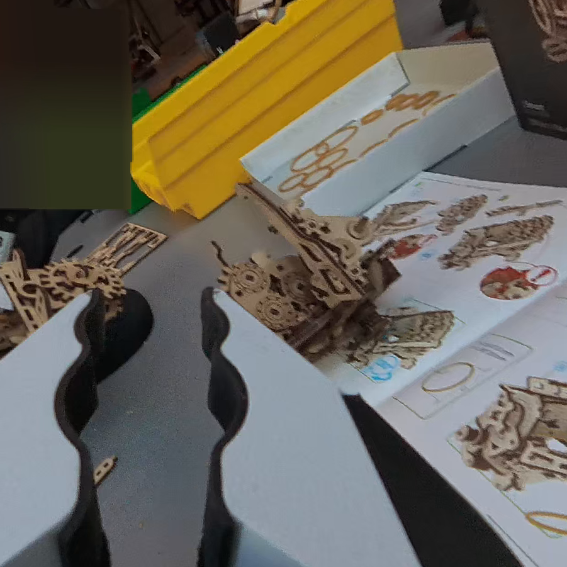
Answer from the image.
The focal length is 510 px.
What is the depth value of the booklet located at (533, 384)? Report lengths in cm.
19.5cm
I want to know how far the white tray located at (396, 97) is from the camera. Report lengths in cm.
53.4cm
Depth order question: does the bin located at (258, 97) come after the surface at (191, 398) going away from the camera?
Yes
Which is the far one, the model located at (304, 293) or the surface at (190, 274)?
The surface at (190, 274)
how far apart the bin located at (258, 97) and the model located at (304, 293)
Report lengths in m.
0.342m
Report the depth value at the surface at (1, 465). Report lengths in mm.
68mm
